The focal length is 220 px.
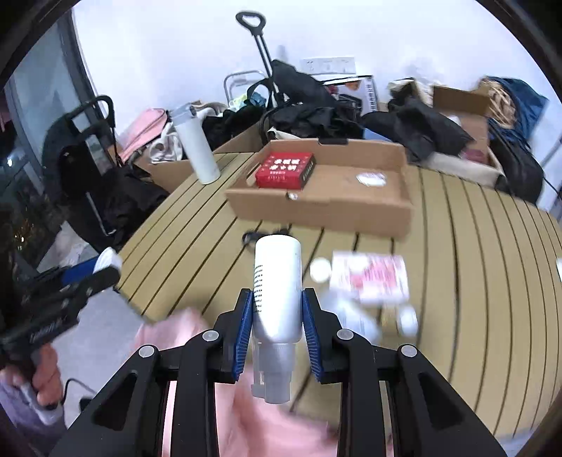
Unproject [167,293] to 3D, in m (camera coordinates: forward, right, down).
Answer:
(0.337, -0.194, 0.096)

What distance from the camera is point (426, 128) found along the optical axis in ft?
1.239

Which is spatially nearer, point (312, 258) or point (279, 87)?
point (312, 258)

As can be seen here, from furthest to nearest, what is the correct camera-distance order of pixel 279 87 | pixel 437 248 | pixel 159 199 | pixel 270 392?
1. pixel 159 199
2. pixel 279 87
3. pixel 437 248
4. pixel 270 392

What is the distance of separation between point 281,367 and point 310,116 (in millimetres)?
699

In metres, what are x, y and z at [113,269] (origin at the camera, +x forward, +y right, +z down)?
(0.157, -0.151, 0.029)

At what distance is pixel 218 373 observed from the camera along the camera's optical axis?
65mm

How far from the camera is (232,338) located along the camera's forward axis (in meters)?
0.078

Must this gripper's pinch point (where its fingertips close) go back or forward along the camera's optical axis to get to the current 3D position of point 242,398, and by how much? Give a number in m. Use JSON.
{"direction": "forward", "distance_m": 0.051}

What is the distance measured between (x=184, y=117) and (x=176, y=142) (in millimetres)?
431

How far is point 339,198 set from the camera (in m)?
0.294

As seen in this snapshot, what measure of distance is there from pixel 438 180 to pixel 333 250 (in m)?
0.325

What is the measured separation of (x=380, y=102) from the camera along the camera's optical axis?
2.409 feet

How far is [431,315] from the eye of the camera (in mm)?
216

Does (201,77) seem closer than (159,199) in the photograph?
No

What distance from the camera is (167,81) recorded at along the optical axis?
107.2cm

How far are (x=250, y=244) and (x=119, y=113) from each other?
1709 millimetres

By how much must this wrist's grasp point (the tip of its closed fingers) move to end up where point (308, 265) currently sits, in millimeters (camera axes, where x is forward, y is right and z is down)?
(185, 46, 4)

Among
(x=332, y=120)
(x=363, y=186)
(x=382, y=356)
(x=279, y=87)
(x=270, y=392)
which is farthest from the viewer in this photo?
(x=279, y=87)

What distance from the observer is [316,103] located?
693 mm

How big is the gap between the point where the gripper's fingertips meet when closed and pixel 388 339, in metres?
0.180

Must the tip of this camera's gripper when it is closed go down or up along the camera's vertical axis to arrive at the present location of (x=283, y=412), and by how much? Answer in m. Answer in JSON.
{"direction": "down", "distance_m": 0.151}

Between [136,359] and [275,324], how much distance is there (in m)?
0.069

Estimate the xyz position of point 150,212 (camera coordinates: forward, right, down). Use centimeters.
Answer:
(77.0, -51.4, -10.5)

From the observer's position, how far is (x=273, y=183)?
447 millimetres

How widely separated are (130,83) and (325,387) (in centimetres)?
214.1

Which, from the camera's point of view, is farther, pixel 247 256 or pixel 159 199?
pixel 159 199
